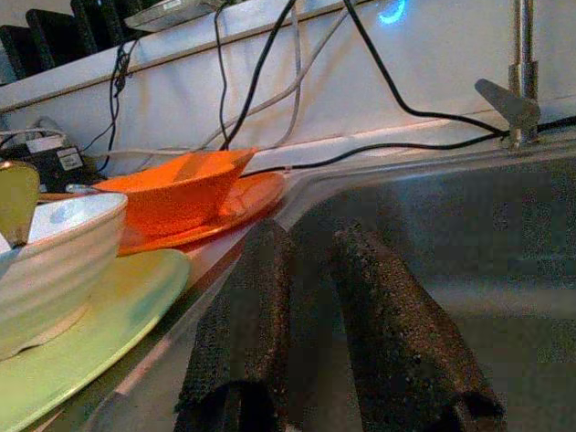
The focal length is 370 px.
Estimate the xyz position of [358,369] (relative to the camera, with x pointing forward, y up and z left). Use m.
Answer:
(0.071, -0.030, -0.014)

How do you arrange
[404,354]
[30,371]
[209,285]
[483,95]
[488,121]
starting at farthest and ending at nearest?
[488,121] → [483,95] → [209,285] → [30,371] → [404,354]

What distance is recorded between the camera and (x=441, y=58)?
1.437 ft

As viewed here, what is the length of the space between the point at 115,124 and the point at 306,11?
1.250ft

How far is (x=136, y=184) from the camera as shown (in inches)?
17.20

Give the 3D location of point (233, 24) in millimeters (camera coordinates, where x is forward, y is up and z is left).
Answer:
(485, 257, 73)

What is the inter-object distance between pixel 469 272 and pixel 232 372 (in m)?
0.431

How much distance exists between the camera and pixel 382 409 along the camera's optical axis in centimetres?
6.3

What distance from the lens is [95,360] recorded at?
18.0 cm

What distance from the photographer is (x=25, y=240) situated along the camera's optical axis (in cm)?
15.7

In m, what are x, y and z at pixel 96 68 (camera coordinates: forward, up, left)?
(0.589, 0.241, 0.312)

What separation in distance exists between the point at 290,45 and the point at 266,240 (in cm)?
45.3

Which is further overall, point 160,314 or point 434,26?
point 434,26

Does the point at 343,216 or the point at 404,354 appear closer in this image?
the point at 404,354

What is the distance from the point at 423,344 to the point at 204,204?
30.9 cm

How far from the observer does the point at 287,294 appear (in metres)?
0.074

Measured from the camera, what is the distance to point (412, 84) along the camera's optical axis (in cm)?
45.9

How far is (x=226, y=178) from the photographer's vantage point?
344mm

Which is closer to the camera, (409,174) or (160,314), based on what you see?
(160,314)

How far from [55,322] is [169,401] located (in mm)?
96

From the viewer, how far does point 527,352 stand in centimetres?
36.6

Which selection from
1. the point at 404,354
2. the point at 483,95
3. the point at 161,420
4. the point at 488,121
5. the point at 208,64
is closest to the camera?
the point at 404,354

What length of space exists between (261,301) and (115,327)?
0.573 ft
